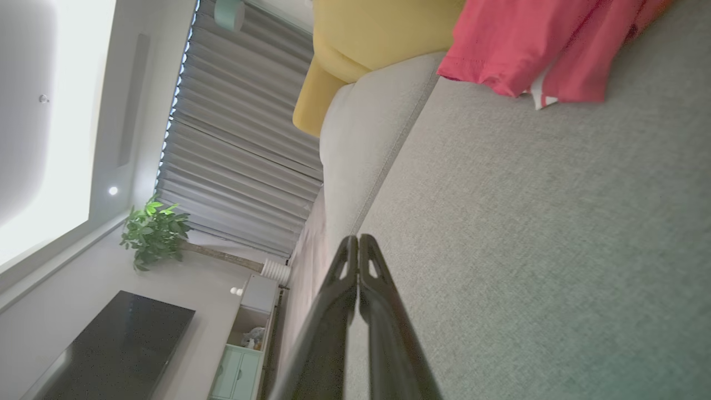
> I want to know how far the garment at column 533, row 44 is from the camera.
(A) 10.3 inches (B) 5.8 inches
B
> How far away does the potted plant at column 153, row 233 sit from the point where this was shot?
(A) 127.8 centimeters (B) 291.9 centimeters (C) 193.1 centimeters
B
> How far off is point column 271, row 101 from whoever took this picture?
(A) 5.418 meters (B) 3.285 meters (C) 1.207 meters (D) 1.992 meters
B
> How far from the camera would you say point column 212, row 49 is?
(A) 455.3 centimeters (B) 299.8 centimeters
B
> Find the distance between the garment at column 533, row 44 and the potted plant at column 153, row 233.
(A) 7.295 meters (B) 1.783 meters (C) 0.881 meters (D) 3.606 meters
D
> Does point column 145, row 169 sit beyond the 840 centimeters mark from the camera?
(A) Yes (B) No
B
